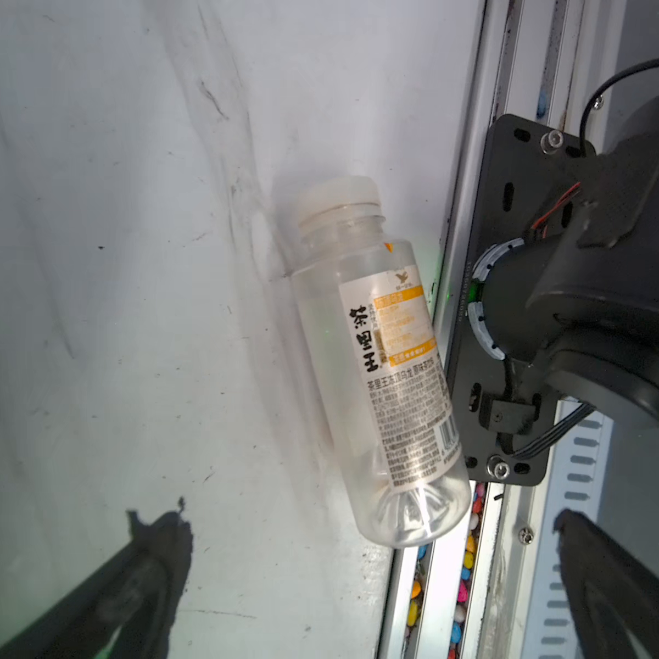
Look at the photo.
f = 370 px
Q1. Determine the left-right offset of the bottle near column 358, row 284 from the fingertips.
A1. Left by 0.3 in.

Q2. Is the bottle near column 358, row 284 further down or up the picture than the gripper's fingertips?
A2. Up.

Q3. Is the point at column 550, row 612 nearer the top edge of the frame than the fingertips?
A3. No.

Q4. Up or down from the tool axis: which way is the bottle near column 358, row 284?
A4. Up.

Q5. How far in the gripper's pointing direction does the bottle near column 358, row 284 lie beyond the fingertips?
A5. About 3.0 in.

